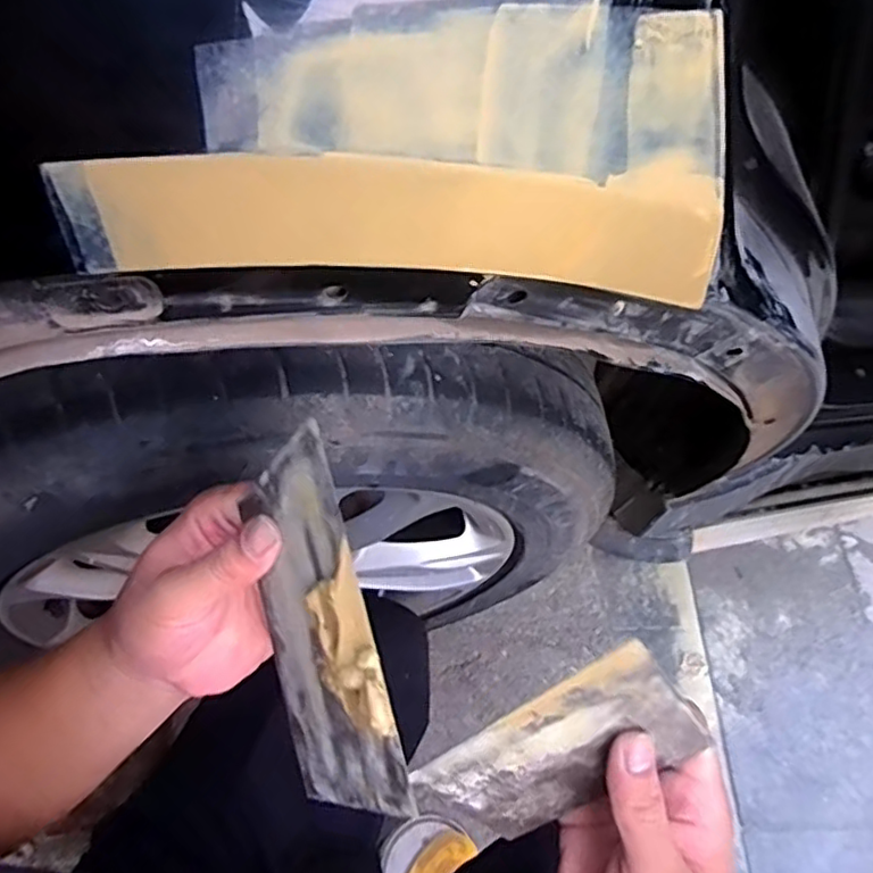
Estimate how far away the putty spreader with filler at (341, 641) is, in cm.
28.6
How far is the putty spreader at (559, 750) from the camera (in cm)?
32.7
